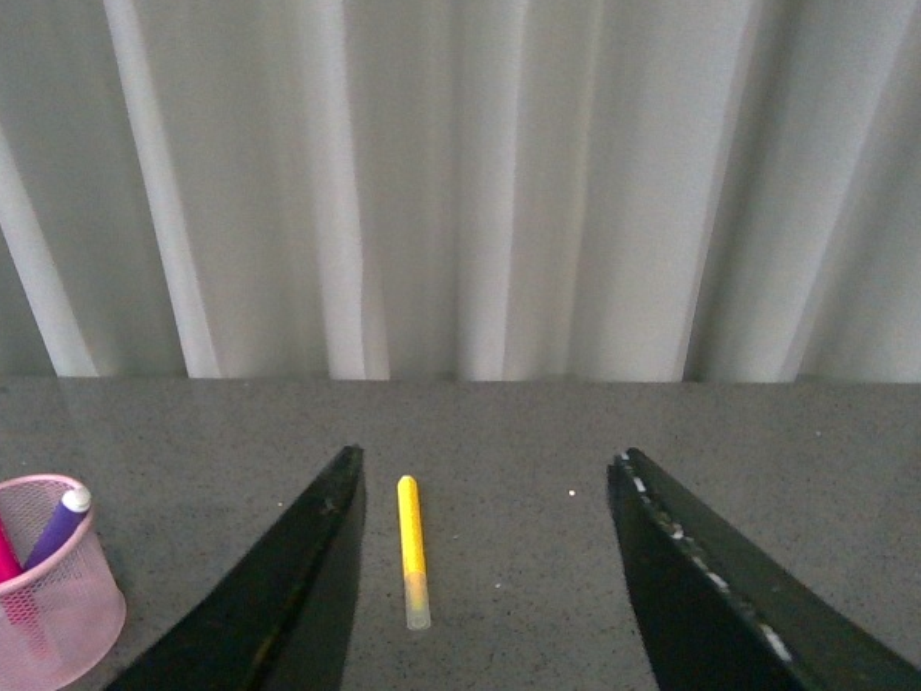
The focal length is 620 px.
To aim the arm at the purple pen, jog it 20cm left and 18cm down.
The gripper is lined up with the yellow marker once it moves 2cm left and 29cm down.
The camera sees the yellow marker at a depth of 45cm.
